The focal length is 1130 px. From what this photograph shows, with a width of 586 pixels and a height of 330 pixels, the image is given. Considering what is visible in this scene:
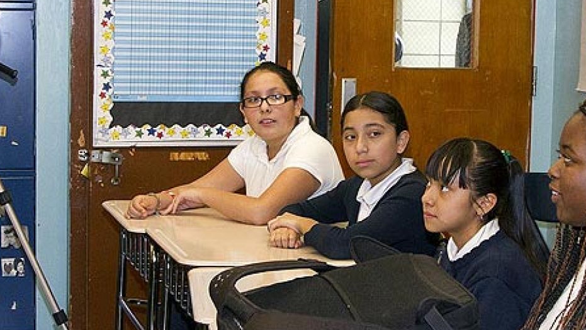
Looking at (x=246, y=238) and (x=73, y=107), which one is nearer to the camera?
(x=246, y=238)

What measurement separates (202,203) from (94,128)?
726 millimetres

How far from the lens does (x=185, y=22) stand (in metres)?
4.24

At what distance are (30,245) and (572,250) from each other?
2.71 m

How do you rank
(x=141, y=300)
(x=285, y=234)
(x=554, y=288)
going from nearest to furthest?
(x=554, y=288) → (x=285, y=234) → (x=141, y=300)

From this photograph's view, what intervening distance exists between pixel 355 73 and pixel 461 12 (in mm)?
519

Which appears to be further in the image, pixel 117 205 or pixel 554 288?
pixel 117 205

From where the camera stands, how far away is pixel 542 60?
471 cm

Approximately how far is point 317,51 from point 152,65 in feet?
2.21

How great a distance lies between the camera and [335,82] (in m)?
4.43

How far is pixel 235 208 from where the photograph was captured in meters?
3.51

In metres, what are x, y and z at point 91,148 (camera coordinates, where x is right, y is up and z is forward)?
(-0.75, 0.06, 4.19)

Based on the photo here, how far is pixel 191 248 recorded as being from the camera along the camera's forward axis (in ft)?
9.99

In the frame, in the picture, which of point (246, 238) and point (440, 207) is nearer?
point (440, 207)

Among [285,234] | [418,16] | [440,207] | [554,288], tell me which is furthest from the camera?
[418,16]

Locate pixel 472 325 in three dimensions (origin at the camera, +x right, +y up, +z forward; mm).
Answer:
(305, -273, 1937)

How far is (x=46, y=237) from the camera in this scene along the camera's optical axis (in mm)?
4352

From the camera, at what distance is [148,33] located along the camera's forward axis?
420 centimetres

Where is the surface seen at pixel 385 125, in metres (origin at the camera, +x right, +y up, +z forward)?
(0.26, 0.11, 3.22)

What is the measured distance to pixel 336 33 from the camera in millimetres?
4407

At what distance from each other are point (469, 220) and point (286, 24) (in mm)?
1866

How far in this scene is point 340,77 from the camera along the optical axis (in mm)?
4431

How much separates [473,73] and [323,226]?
1.75 metres
